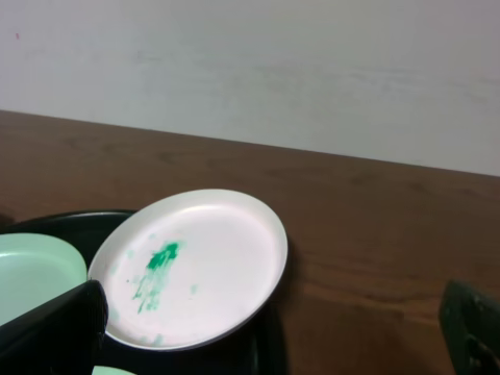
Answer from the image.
<question>Operator question: is the white plate seen at <189, 265> to the gripper's left in this view?</question>
<answer>Yes</answer>
<question>How far should the end effector advance along its axis to be level with the mint-green plate seen at <5, 272>?</question>
<answer>18.7 centimeters</answer>
<question>For alignment with the mint-green plate seen at <5, 272>, would you move the gripper left or right?</question>
<answer>Left</answer>
<question>How far ahead along the tool axis is the white plate seen at <189, 265> from the TCP?</question>
<answer>19.4 centimeters</answer>
